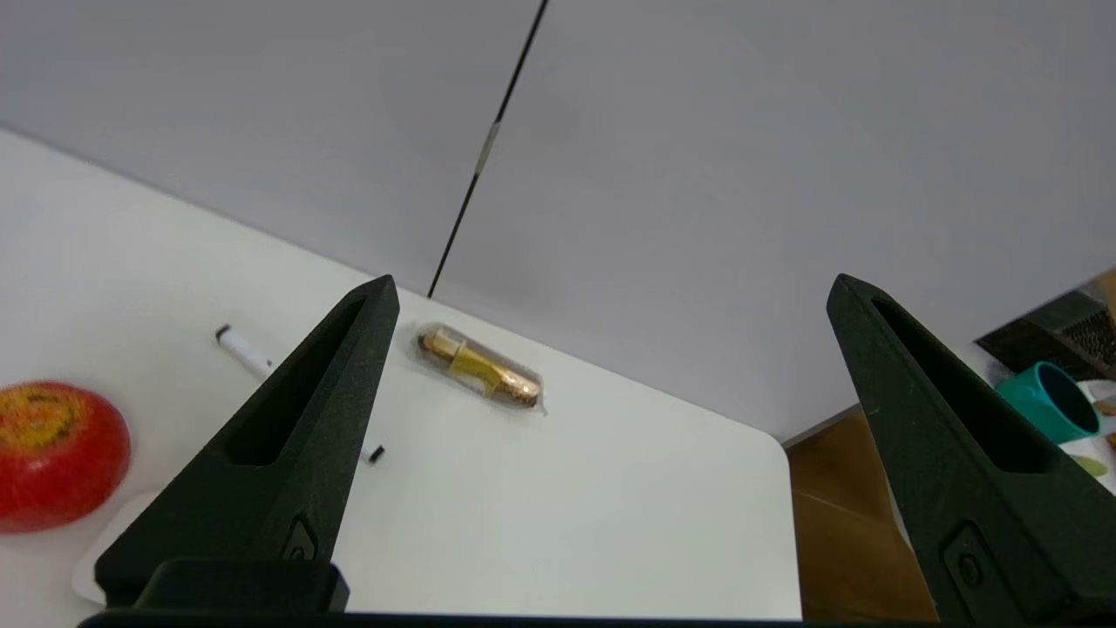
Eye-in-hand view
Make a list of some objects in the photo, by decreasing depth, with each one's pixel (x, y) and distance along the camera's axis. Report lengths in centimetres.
1. teal cup: [1044, 393], 77.6 cm
2. white marker: [256, 363], 42.4 cm
3. white plastic object: [84, 583], 32.4 cm
4. red apple: [64, 449], 30.2 cm

